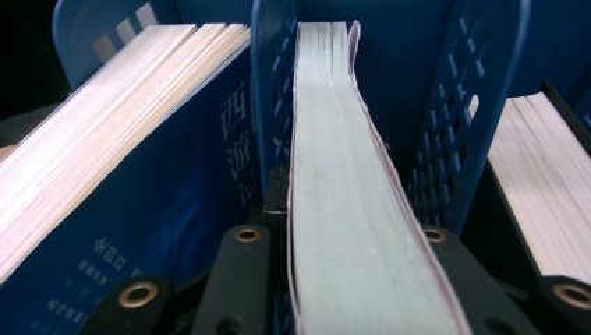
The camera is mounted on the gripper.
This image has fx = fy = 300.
Depth to the point at [165, 46], please.
Answer: 147 millimeters.
Is the point at [56, 180] nearer to the point the photo was taken from than the point at [356, 16]?
Answer: Yes.
Where along the depth axis is the point at [499, 73], counting from the camera?
Answer: 96 millimeters.
